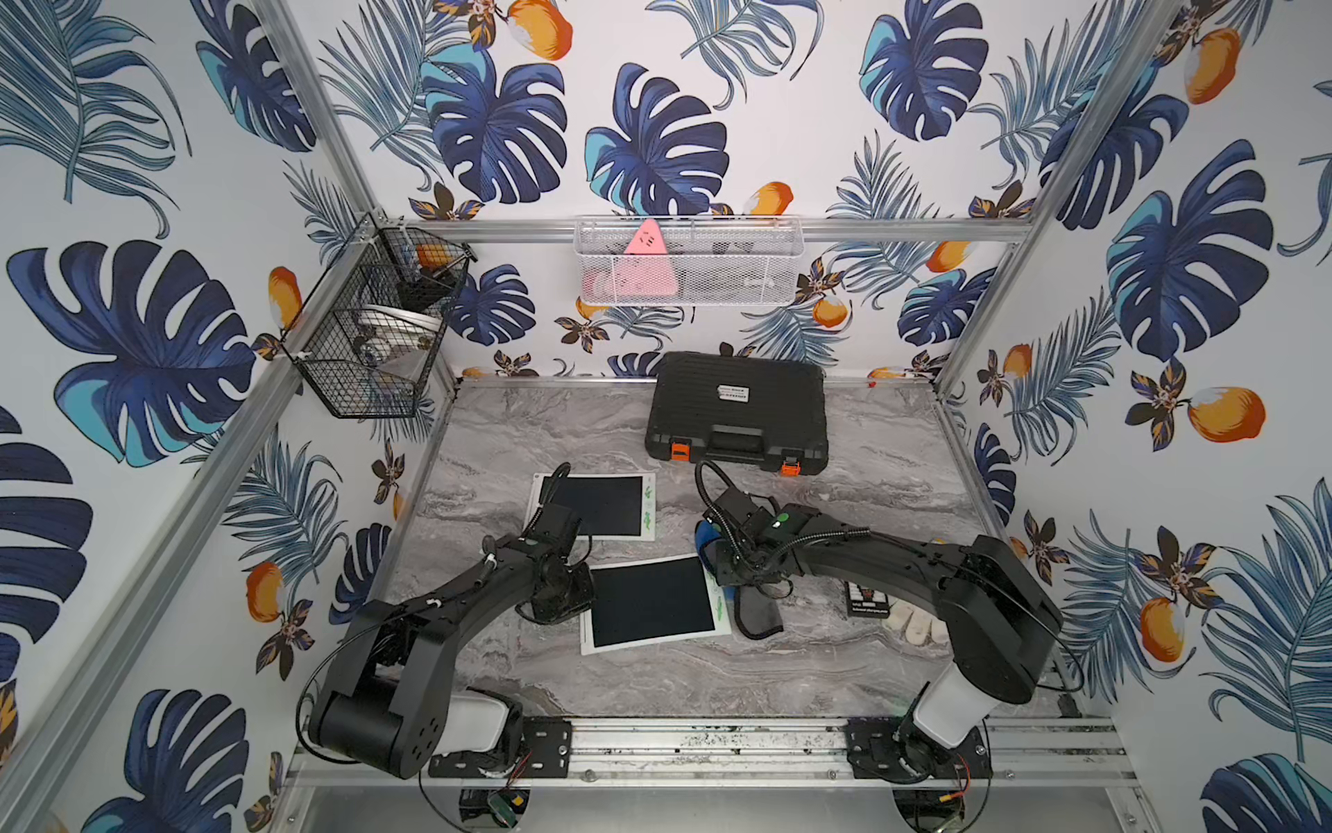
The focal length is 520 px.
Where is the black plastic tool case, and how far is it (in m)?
(722, 408), 1.109 m
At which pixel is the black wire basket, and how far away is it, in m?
(369, 343), 0.848 m
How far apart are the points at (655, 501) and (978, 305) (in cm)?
79.9
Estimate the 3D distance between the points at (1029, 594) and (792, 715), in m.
0.442
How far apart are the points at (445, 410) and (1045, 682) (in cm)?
130.5
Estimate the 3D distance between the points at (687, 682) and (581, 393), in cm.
68.0
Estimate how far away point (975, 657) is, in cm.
47.2
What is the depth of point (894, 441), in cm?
113.5
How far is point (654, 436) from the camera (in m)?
1.050
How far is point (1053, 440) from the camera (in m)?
0.910
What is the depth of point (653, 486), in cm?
105.5
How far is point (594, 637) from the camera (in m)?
0.867
